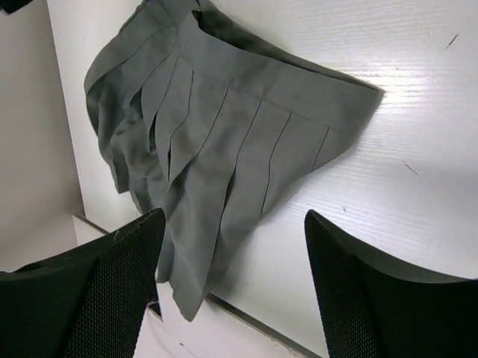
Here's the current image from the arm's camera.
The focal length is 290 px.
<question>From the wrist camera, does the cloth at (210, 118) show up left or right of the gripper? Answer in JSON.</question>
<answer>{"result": "left"}</answer>
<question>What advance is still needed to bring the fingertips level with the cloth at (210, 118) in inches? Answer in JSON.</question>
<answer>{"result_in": 7.3}</answer>
